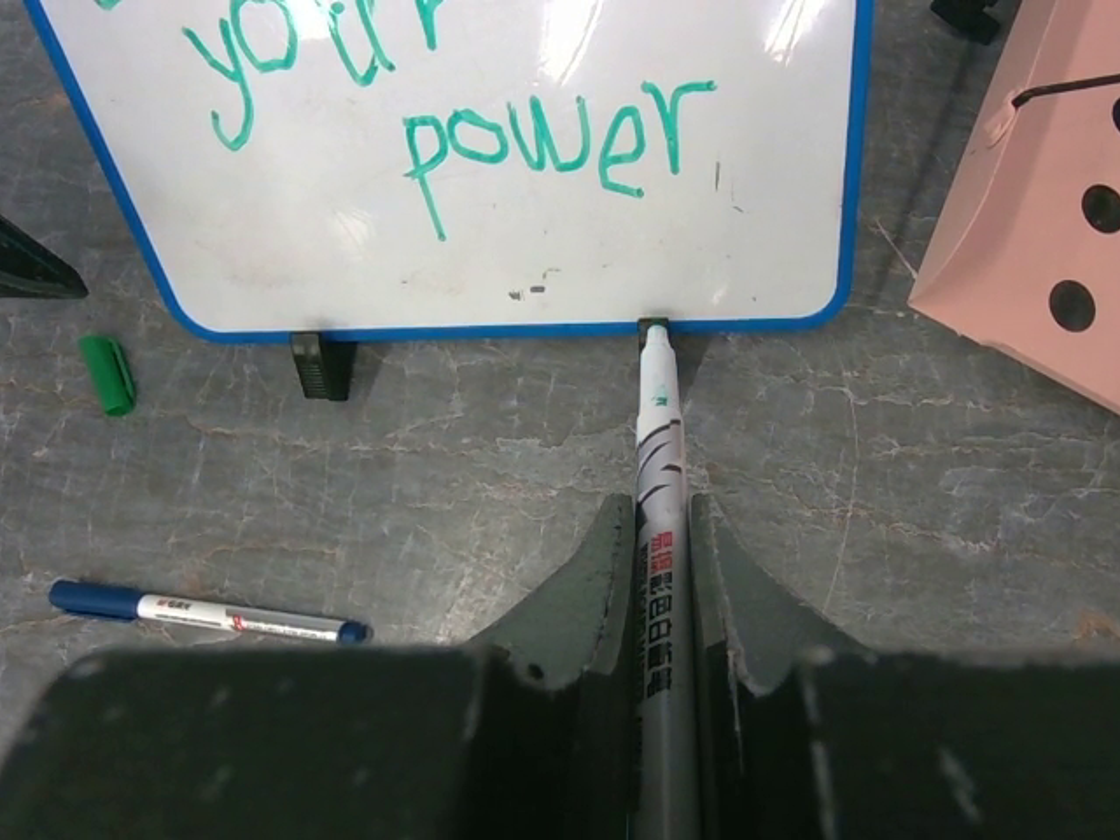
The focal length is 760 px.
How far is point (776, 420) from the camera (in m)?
0.336
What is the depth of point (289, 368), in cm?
35.8
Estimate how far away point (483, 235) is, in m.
0.308
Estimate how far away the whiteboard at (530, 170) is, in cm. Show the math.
True span ~ 29.8 cm
Opposite edges: (105, 170), (858, 170)
Span in pixels = 858 - 105 = 753 px
Distance from the camera = focal length * true span / span in pixels = 760 * 29.8 / 753 = 30.1 cm
